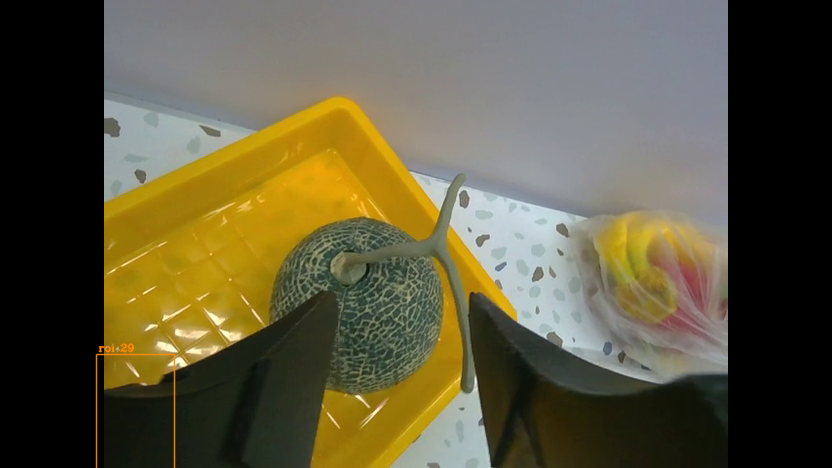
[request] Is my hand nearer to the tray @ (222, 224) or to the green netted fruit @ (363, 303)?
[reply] My pick is the green netted fruit.
